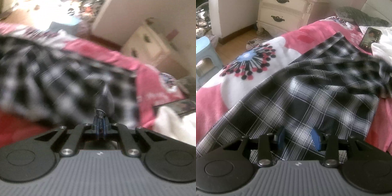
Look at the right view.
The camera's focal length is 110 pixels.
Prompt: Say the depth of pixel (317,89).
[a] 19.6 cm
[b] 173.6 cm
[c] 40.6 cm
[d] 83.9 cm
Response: [a]

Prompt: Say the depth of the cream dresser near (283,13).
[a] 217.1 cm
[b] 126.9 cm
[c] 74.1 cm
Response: [c]

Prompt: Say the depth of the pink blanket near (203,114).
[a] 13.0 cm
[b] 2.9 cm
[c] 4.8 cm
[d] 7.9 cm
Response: [a]

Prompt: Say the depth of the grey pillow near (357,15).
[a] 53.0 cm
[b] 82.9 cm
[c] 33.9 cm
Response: [a]

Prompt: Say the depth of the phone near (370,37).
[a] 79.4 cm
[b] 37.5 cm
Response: [b]

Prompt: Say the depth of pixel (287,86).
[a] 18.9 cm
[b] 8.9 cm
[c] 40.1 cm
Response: [a]

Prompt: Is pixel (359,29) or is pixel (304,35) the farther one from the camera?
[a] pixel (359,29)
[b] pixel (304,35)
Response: [a]

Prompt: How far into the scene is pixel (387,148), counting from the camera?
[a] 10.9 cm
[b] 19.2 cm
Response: [b]

